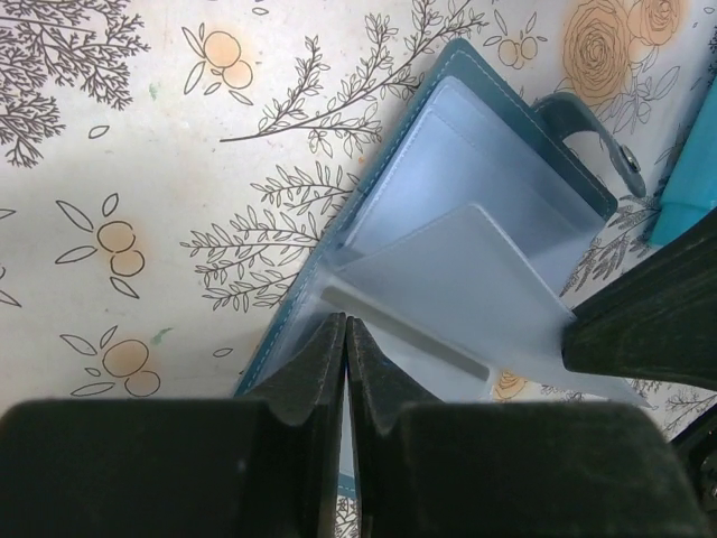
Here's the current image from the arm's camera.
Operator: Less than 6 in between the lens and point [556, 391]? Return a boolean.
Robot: false
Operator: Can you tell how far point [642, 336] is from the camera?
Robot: It's 108 mm away.
